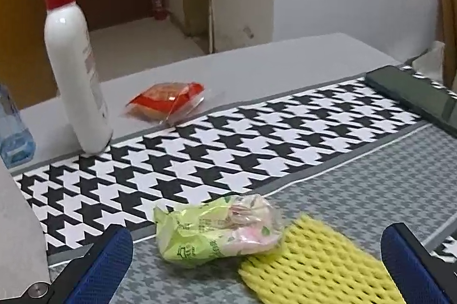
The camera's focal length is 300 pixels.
[request] Length of the green plastic packet (longest side) in centimeters?
[reply] approx. 8.0cm
[request] How far is the green plastic packet from me, looking through this camera in centimeters?
[reply] approx. 17.0cm
